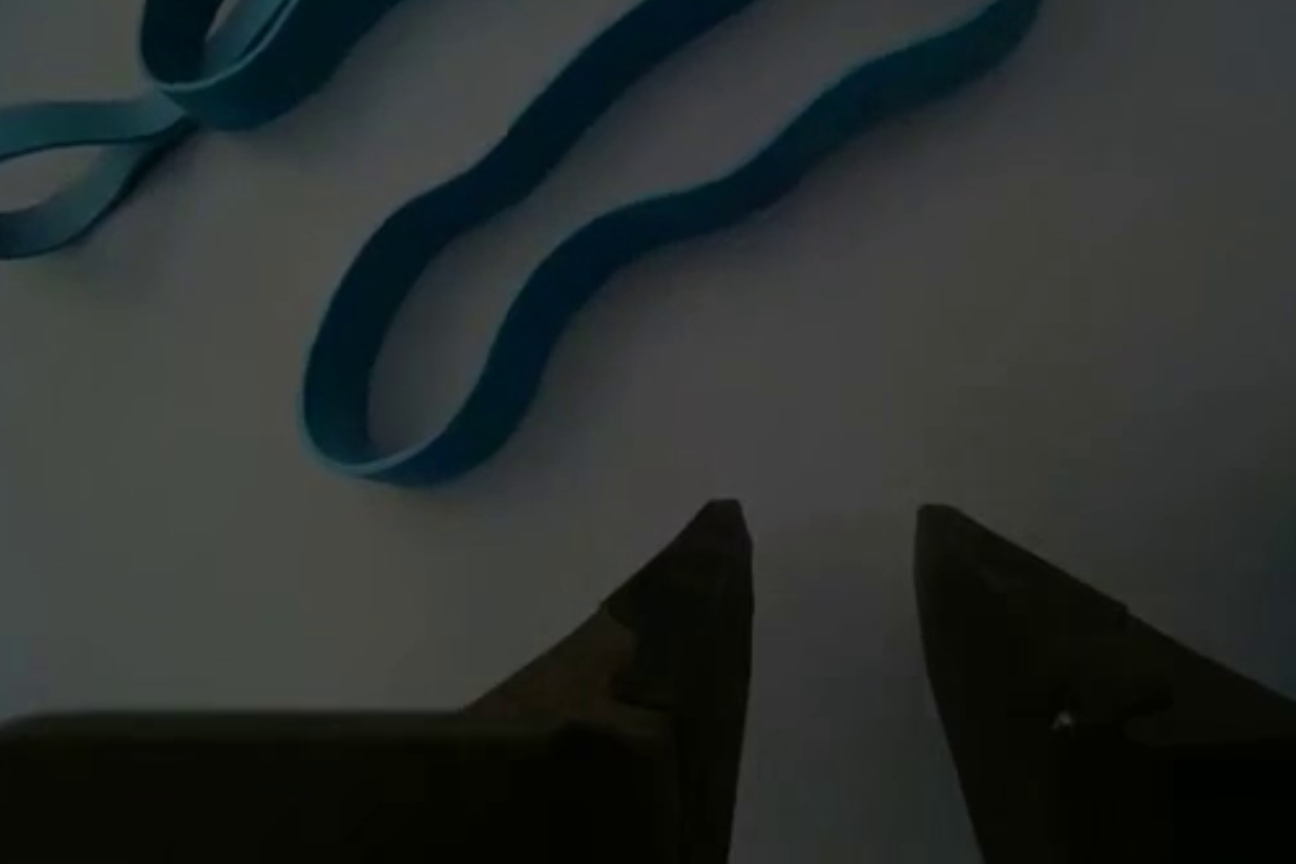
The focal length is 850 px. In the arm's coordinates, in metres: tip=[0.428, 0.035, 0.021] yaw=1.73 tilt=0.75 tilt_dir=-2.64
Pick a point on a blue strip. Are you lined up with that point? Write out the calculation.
Blue strip: pixel (232, 74)
Where the gripper would land, going straight down: (864, 566)
Gap right in the picture ≈ -0.125 m
Gap up in the picture ≈ 0.106 m
Picture right, in the arm's axes = (cos(yaw), sin(yaw)) = (cos(1.73), sin(1.73)) = (-0.159, 0.987)
Picture up, in the arm's axes = (-sin(yaw), cos(yaw)) = (-0.987, -0.159)
Move = gap right × picture right + gap up × picture up = -0.125 × (-0.159, 0.987) + 0.106 × (-0.987, -0.159) = (-0.085, -0.140) m
Goal = tip + move = (0.428, 0.035) + (-0.085, -0.140) = (0.343, -0.105) m
Length of the move = √((-0.085)² + (-0.140)²) = 0.164 m
Lined up (within 0.02 m)? 0.164 ≥ 0.02, so no
